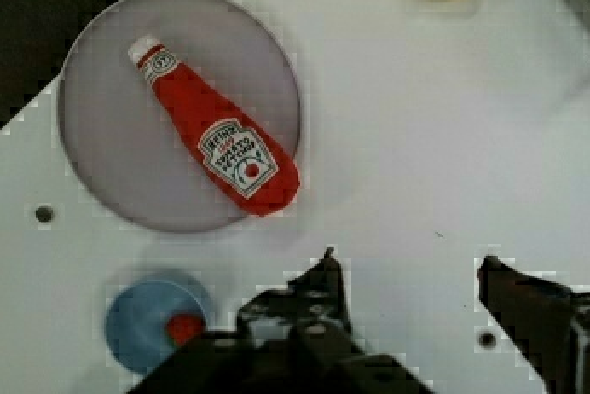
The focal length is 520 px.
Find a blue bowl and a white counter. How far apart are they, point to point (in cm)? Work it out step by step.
Blue bowl: pixel (144, 321), depth: about 53.7 cm
White counter: pixel (454, 139), depth: about 55.9 cm
Offset across the image: about 37.3 cm
Depth offset = 55.9 - 53.7 = 2.2 cm
Straight-line distance = sqrt(offset across the image^2 + depth offset^2) = sqrt(37.3^2 + 2.2^2) = 37.4 cm
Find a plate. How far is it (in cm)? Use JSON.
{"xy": [111, 164], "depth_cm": 53.5}
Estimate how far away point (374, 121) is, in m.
0.556
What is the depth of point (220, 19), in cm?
53.5
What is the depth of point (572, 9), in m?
0.561
